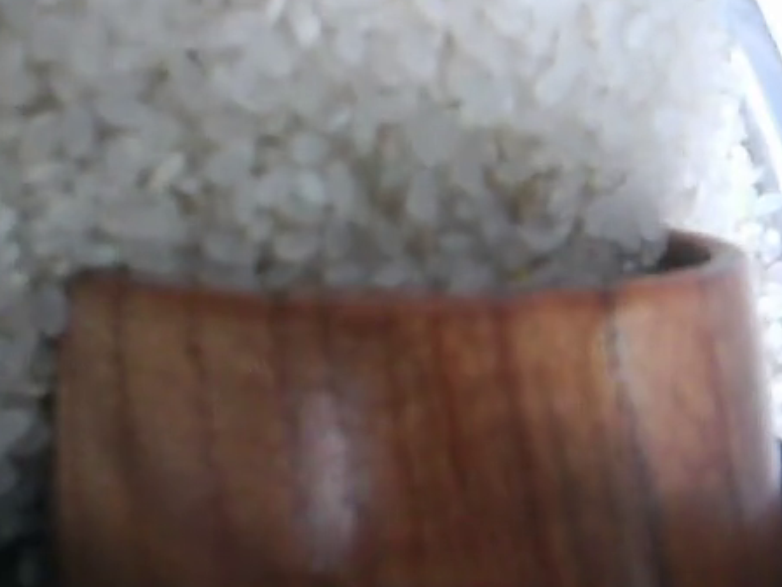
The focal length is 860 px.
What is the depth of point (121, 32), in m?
0.074
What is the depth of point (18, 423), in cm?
7.6
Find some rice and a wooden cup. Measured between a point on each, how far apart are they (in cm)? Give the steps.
Rice: at (370, 93), depth ≈ 8.2 cm
Wooden cup: at (404, 479), depth ≈ 6.6 cm
Offset in the image plane ≈ 3.3 cm
Depth offset = 8.2 - 6.6 = 1.6 cm
Straight-line distance = sqrt(offset in the image plane^2 + depth offset^2) = sqrt(3.3^2 + 1.6^2) = 3.7 cm
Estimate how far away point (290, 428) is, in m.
0.066
